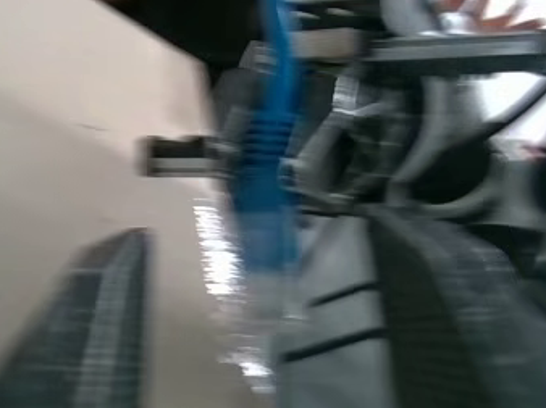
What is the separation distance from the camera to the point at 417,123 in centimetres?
21.3

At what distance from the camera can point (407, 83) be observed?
202 mm

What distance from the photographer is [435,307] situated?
7.6 cm

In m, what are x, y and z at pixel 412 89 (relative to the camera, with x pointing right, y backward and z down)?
(0.043, -0.206, -0.036)

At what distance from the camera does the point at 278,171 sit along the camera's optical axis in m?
0.156

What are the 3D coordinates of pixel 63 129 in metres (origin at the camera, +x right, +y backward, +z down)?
(-0.125, -0.374, -0.045)

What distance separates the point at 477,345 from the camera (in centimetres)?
6.9

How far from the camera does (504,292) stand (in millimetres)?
76

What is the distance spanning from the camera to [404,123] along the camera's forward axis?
0.210m

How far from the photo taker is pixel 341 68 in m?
0.187

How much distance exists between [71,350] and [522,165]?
301mm

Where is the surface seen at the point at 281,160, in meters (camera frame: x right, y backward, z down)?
(0.002, -0.157, -0.011)

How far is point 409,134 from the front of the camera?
212 millimetres
